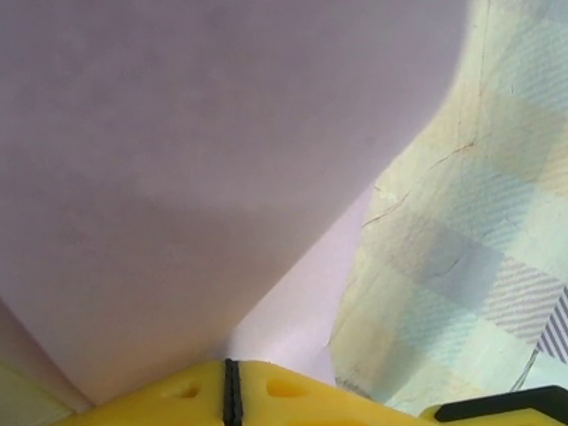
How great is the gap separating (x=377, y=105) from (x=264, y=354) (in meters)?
0.050

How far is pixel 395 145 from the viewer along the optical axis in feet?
0.361

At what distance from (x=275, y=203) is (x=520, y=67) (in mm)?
109

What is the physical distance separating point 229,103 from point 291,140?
0.015 metres

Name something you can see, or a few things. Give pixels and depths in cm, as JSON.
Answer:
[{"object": "paper", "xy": [136, 51], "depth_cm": 5.3}]

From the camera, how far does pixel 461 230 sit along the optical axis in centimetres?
18.2

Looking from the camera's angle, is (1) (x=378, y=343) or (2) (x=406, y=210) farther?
(1) (x=378, y=343)

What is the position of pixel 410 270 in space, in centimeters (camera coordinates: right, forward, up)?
(3.4, 15.7, -1.5)

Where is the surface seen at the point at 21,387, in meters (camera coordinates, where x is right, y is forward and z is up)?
(-0.030, 0.061, -0.020)

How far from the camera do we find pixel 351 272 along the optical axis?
0.405ft

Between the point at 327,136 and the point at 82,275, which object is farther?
the point at 327,136

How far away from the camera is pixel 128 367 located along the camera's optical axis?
0.073 m

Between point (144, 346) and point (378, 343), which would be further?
point (378, 343)

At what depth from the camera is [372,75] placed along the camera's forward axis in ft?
0.305

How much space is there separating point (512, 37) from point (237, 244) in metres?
0.102

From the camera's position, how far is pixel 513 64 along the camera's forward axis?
153 millimetres

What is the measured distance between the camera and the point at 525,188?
0.232m

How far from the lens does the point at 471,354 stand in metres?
0.306
